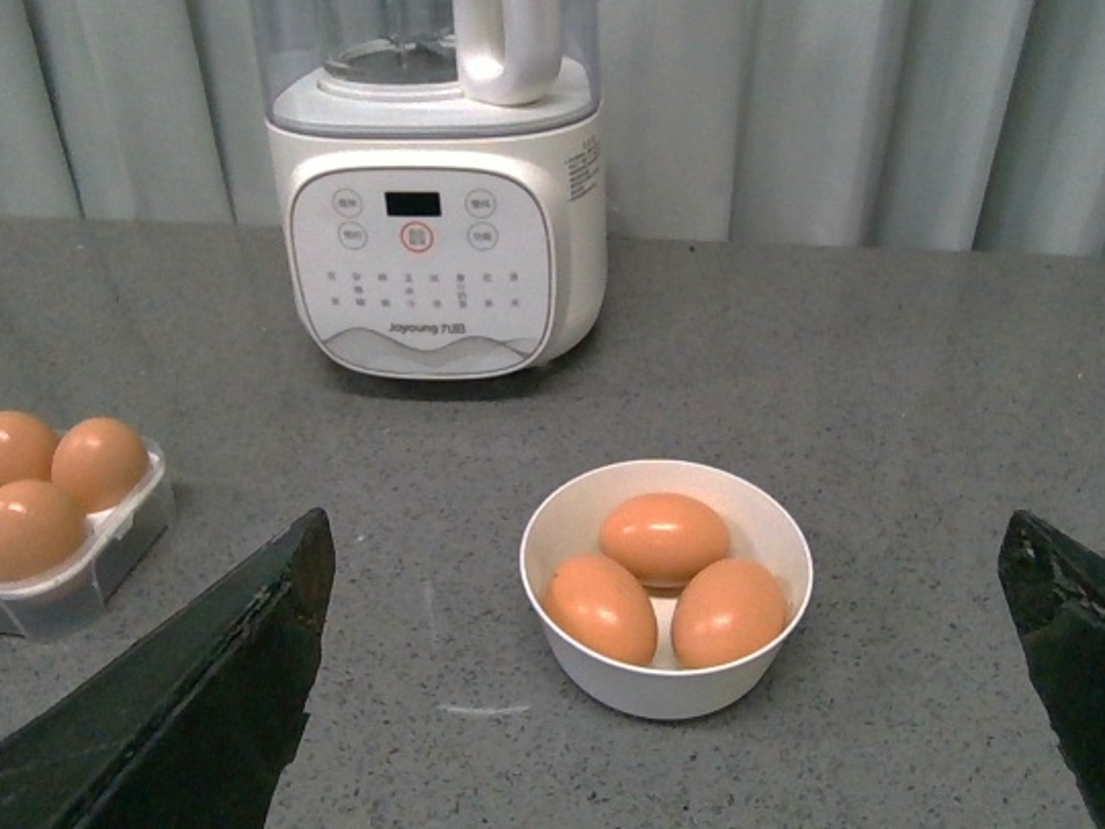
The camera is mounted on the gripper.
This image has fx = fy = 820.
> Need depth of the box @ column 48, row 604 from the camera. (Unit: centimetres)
34.8
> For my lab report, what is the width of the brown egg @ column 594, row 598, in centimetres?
3.3
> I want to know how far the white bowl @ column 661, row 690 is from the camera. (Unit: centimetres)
29.9
